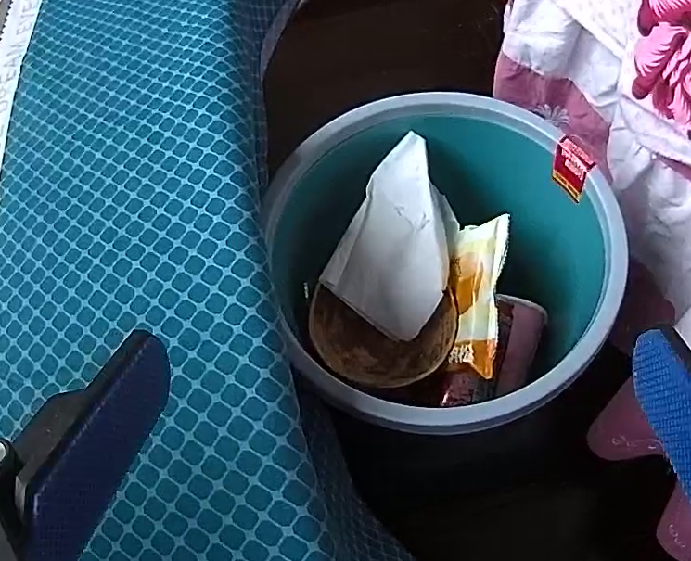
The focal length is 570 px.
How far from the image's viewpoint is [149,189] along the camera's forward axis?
0.32 metres

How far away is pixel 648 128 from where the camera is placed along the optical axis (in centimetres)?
36.0

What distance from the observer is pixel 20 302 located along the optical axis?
0.30 metres

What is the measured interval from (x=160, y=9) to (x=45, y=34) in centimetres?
11.6

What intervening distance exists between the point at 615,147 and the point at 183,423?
42.8 centimetres

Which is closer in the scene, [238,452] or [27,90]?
[238,452]

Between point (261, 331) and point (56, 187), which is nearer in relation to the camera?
point (261, 331)

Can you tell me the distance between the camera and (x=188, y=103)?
0.34 metres

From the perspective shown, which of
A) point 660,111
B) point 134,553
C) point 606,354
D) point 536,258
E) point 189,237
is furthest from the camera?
point 606,354

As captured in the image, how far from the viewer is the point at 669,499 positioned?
0.50 meters

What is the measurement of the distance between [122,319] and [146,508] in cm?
9.9

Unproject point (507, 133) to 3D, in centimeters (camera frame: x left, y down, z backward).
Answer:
(-11.5, -10.3, -38.4)

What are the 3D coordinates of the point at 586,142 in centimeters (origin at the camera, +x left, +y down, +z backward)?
(-26.0, -14.4, -56.2)

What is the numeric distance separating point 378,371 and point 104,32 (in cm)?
33.7

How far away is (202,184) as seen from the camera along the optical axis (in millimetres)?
314

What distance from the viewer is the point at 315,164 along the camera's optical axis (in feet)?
1.27

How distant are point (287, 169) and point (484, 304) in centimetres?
15.8

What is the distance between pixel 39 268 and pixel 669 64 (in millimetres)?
425

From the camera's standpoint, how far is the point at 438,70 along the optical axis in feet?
3.38

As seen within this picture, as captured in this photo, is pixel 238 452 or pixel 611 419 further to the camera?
pixel 611 419

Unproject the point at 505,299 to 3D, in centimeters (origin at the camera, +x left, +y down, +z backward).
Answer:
(-12.7, 1.8, -44.5)

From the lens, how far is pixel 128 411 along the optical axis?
10.0 cm

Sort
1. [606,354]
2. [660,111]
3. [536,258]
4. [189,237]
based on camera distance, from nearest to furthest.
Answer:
[189,237], [660,111], [536,258], [606,354]
